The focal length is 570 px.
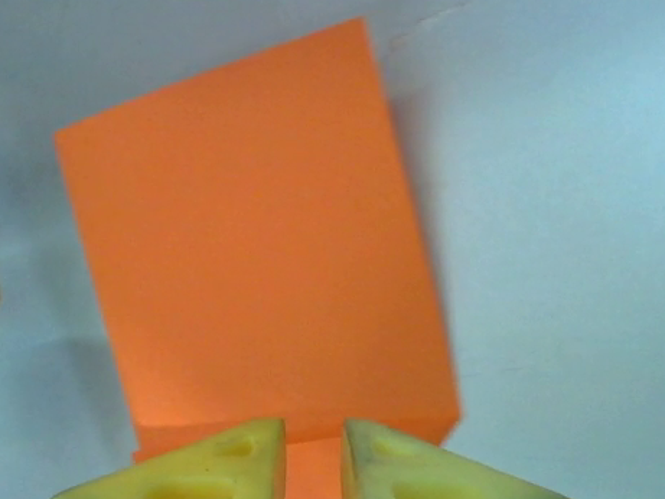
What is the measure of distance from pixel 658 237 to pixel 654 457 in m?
0.045

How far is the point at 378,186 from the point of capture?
0.464ft

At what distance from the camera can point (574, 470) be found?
0.413ft

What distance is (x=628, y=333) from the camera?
0.395ft

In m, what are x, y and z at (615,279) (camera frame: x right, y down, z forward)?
(0.060, 0.006, 0.122)

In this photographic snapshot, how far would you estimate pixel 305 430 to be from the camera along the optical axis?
153mm

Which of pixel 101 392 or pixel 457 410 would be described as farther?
pixel 101 392

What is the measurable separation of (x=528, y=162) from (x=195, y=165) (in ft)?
0.276

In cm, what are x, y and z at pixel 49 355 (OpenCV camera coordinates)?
(-12.3, 4.6, 24.0)

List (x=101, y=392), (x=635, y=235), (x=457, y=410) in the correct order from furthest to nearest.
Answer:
(x=101, y=392)
(x=457, y=410)
(x=635, y=235)

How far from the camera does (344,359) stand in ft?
0.489

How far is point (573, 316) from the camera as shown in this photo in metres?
0.126

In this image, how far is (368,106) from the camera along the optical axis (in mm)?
139

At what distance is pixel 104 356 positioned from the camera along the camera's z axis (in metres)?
0.219

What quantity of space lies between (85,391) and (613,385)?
19.3cm

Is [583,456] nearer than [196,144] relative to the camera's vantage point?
Yes

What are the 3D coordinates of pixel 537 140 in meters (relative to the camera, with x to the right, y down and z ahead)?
(0.047, -0.025, 0.131)

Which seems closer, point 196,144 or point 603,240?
point 603,240

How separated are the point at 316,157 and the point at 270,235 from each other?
0.079ft

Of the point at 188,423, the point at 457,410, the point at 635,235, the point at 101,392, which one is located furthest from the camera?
the point at 101,392

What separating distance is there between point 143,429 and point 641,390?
131mm

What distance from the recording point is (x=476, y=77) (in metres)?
0.139

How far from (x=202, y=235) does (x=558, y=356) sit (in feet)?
0.308
